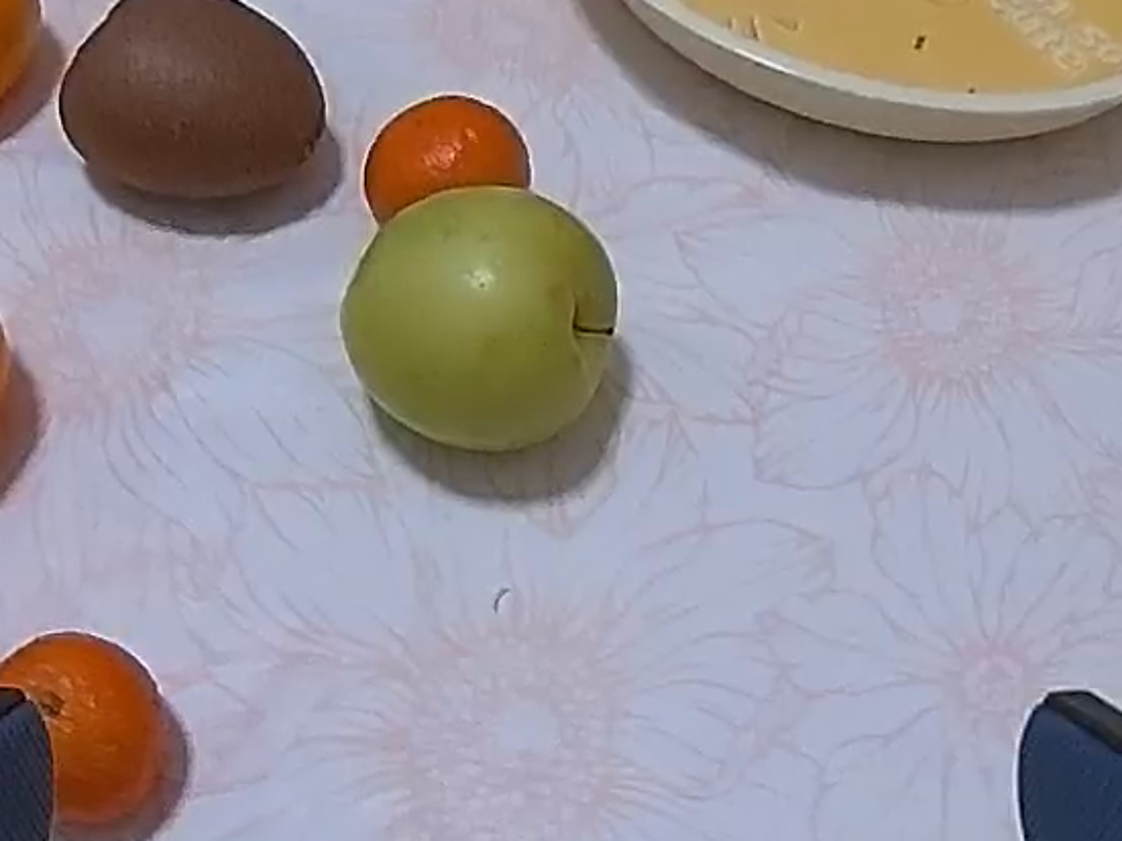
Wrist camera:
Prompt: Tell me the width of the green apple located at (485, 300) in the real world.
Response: 2.1 in

